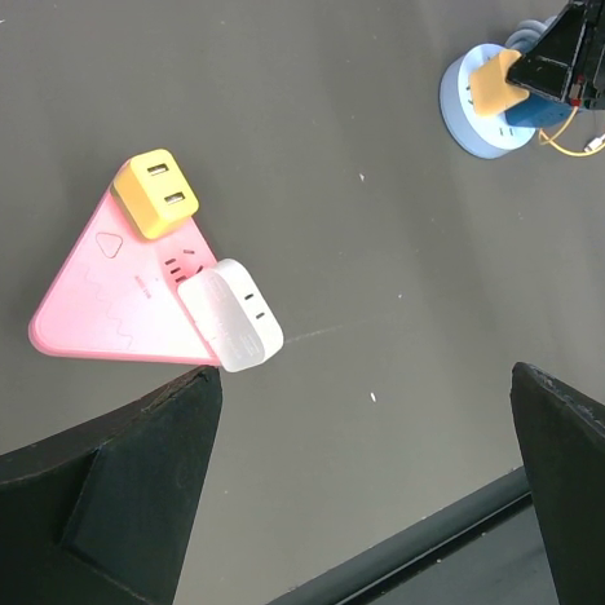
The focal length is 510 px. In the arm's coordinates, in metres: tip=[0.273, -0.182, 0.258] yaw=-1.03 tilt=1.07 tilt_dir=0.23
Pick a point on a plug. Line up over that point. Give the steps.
Plug: pixel (151, 190)
Spot straight below the gripper: (207, 374)
Offset right in the picture ≈ -0.049 m
Offset up in the picture ≈ 0.101 m
Picture right, in the arm's axes = (cos(yaw), sin(yaw)) = (cos(-1.03), sin(-1.03)) = (0.515, -0.857)
Picture up, in the arm's axes = (-sin(yaw), cos(yaw)) = (0.857, 0.515)
Move = offset right × picture right + offset up × picture up = -0.049 × (0.515, -0.857) + 0.101 × (0.857, 0.515) = (0.061, 0.094) m
Target = tip + move = (0.273, -0.182) + (0.061, 0.094) = (0.334, -0.088) m
Distance to move = √(0.061² + 0.094²) = 0.112 m
Already lined up (within 0.02 m)? 0.112 ≥ 0.02, so no
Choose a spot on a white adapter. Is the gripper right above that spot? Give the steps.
White adapter: pixel (232, 316)
Spot straight below the gripper: (207, 374)
Offset right in the picture ≈ -0.002 m
Offset up in the picture ≈ 0.034 m
Picture right, in the arm's axes = (cos(yaw), sin(yaw)) = (cos(-1.03), sin(-1.03)) = (0.515, -0.857)
Picture up, in the arm's axes = (-sin(yaw), cos(yaw)) = (0.857, 0.515)
Move = offset right × picture right + offset up × picture up = -0.002 × (0.515, -0.857) + 0.034 × (0.857, 0.515) = (0.028, 0.019) m
Target = tip + move = (0.273, -0.182) + (0.028, 0.019) = (0.301, -0.163) m
Distance to move = √(0.028² + 0.019²) = 0.034 m
Lined up (within 0.02 m)? 0.034 ≥ 0.02, so no
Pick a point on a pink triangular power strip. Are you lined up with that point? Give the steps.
Pink triangular power strip: pixel (111, 307)
Spot straight below the gripper: (207, 374)
Offset right in the picture ≈ -0.066 m
Offset up in the picture ≈ 0.040 m
Picture right, in the arm's axes = (cos(yaw), sin(yaw)) = (cos(-1.03), sin(-1.03)) = (0.515, -0.857)
Picture up, in the arm's axes = (-sin(yaw), cos(yaw)) = (0.857, 0.515)
Move = offset right × picture right + offset up × picture up = -0.066 × (0.515, -0.857) + 0.040 × (0.857, 0.515) = (0.000, 0.077) m
Target = tip + move = (0.273, -0.182) + (0.000, 0.077) = (0.273, -0.105) m
Distance to move = √(0.000² + 0.077²) = 0.077 m
Lined up (within 0.02 m)? 0.077 ≥ 0.02, so no
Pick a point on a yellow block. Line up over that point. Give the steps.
Yellow block: pixel (497, 96)
Spot straight below the gripper: (207, 374)
Offset right in the picture ≈ 0.224 m
Offset up in the picture ≈ 0.237 m
Picture right, in the arm's axes = (cos(yaw), sin(yaw)) = (cos(-1.03), sin(-1.03)) = (0.515, -0.857)
Picture up, in the arm's axes = (-sin(yaw), cos(yaw)) = (0.857, 0.515)
Move = offset right × picture right + offset up × picture up = 0.224 × (0.515, -0.857) + 0.237 × (0.857, 0.515) = (0.318, -0.070) m
Target = tip + move = (0.273, -0.182) + (0.318, -0.070) = (0.591, -0.252) m
Distance to move = √(0.318² + (-0.070)²) = 0.326 m
Already lined up (within 0.02 m)? 0.326 ≥ 0.02, so no
